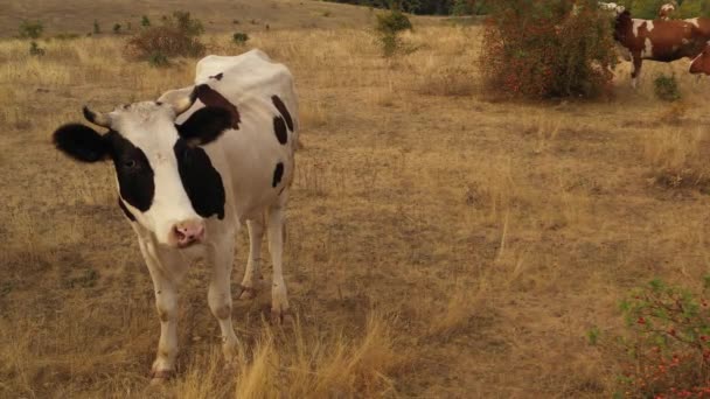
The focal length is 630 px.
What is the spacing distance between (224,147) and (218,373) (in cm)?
138

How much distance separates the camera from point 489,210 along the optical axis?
6535mm

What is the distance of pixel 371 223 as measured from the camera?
21.1 ft

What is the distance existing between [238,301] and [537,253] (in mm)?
2649

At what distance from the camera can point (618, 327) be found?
4.47 meters

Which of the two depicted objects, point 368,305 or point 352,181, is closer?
point 368,305

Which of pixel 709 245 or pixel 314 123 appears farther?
pixel 314 123

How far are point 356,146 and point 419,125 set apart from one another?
1469 mm

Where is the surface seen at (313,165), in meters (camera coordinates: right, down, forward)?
(-0.53, -0.44, 8.12)

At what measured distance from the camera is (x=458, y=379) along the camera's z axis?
3.91m

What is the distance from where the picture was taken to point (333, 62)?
1664 centimetres

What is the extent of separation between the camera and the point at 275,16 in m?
45.2

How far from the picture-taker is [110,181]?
7.61m

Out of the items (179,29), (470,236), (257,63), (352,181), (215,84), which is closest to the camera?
(215,84)

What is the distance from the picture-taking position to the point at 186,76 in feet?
45.3

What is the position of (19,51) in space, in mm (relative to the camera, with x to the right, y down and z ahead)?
(-9901, -4356, 18703)

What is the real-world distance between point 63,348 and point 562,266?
3909mm

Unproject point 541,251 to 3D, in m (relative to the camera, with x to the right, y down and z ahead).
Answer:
(1.68, 0.47, 5.73)

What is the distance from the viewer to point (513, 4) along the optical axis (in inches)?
455

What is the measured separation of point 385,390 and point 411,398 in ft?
0.62

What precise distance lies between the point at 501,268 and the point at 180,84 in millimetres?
9545

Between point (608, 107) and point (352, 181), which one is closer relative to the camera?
point (352, 181)

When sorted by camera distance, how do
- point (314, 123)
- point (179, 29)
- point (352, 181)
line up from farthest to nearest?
point (179, 29) > point (314, 123) > point (352, 181)
